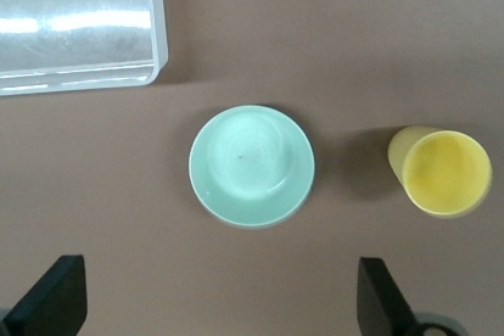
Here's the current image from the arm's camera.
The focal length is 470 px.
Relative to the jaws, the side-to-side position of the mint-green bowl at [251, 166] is 0.4 inches right.
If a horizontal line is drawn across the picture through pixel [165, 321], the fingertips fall above it.
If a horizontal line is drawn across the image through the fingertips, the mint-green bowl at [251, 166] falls above it.
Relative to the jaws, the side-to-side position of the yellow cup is 7.9 inches right.
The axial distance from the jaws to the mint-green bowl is 12.9 inches.
